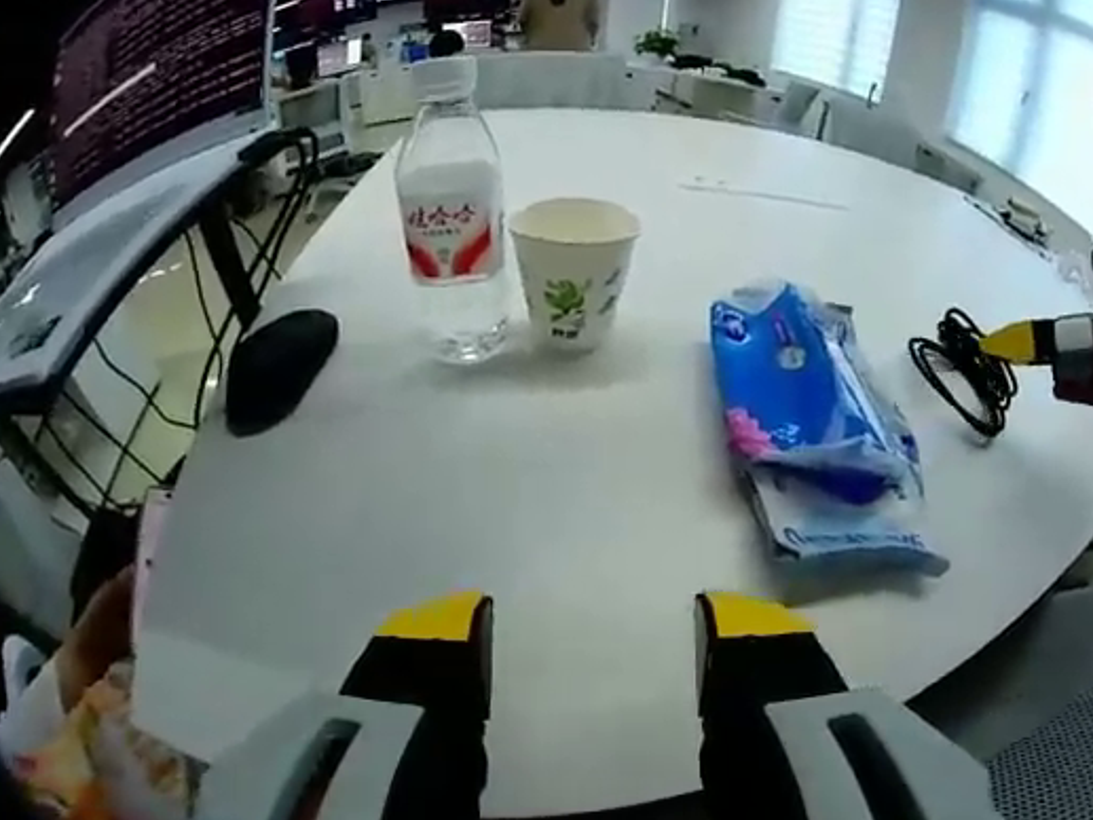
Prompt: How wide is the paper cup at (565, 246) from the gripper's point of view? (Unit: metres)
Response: Approximately 0.058 metres.

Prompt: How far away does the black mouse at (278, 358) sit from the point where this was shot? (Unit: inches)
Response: Approximately 8.9 inches.

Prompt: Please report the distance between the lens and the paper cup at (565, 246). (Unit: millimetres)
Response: Approximately 214 millimetres.

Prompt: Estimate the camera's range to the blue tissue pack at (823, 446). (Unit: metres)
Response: Approximately 0.190 metres.

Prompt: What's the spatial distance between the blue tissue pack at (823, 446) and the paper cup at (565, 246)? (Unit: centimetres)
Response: Approximately 15.9 centimetres.

